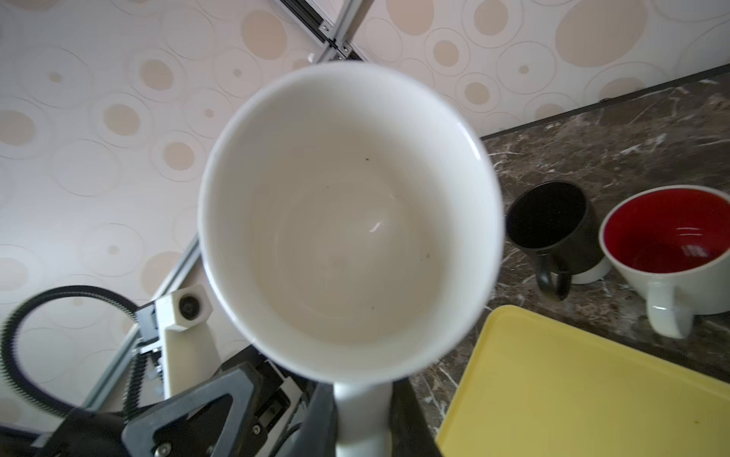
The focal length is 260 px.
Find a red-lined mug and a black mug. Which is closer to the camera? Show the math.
Red-lined mug: pixel (665, 232), depth ≈ 26.3 cm
Black mug: pixel (551, 216), depth ≈ 33.1 cm
Depths: 26.3 < 33.1
Closer to the camera: red-lined mug
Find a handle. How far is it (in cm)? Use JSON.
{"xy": [665, 326], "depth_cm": 21.1}
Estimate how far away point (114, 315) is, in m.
0.54
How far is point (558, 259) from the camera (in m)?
0.28
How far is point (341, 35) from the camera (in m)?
0.62
